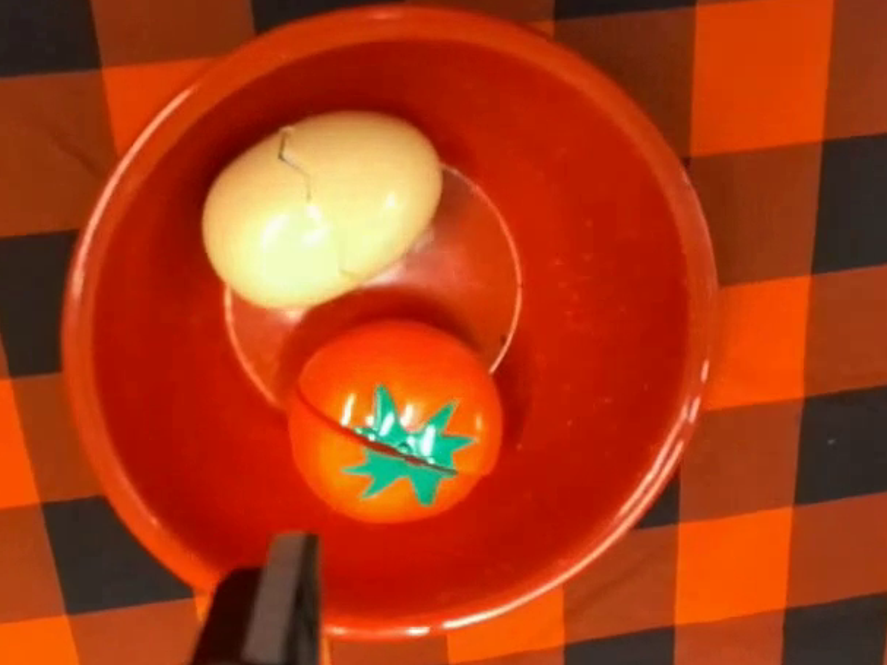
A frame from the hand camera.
the tan egg span across: 4.3 centimeters
the tan egg length estimate: 6.4 centimeters
distance camera to the red bowl: 29.5 centimeters
